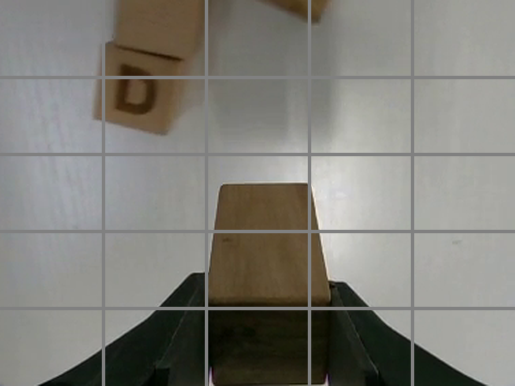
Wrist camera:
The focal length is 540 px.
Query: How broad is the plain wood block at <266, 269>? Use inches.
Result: 1.1
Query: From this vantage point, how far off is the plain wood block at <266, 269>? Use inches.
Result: 5.3
